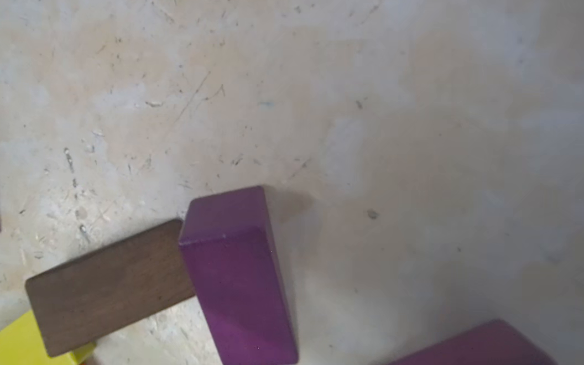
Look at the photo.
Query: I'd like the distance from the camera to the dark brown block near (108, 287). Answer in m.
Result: 0.132m.
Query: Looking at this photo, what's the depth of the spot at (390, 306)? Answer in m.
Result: 0.143m.
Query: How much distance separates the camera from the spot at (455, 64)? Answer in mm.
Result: 135mm.
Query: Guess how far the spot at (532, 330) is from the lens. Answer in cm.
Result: 14.2cm.
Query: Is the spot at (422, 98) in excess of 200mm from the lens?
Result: No.
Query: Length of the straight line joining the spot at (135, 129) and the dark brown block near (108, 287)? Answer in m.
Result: 0.059m.
